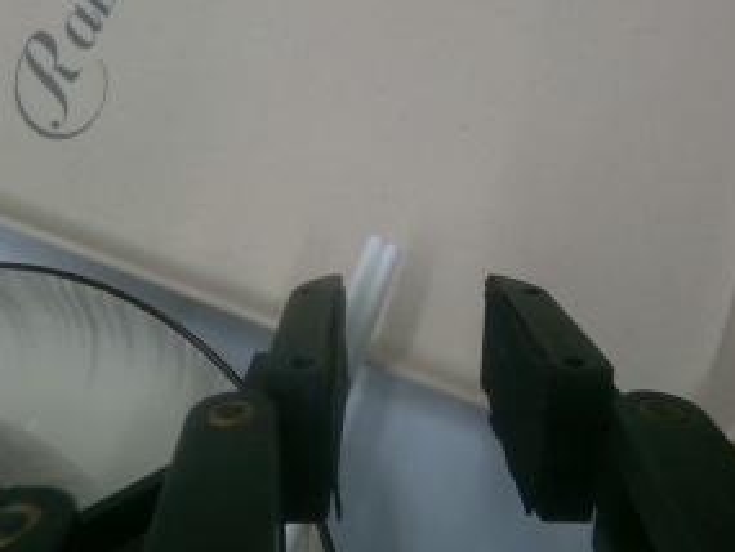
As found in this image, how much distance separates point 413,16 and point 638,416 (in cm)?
14.2

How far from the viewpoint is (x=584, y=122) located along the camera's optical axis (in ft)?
0.539

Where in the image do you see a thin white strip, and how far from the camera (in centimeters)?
(377, 287), 15.3 centimeters

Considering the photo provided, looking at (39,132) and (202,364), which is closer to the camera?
(202,364)

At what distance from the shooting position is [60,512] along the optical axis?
0.183ft

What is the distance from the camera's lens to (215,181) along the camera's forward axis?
6.43 inches

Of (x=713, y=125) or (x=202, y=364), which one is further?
(x=713, y=125)

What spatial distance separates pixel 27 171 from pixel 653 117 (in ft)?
0.610

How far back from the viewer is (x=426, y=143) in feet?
0.539

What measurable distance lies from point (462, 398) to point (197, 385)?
6.7cm

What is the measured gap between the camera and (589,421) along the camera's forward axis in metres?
0.074

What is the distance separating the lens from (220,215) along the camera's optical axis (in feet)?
0.529

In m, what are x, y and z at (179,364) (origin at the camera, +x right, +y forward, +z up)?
(-0.046, 0.135, -0.022)

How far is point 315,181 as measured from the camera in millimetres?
163

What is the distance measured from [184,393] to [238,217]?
0.052 meters

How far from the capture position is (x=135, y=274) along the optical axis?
0.491ft

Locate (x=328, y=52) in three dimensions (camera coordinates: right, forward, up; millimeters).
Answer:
(-12, 170, 68)
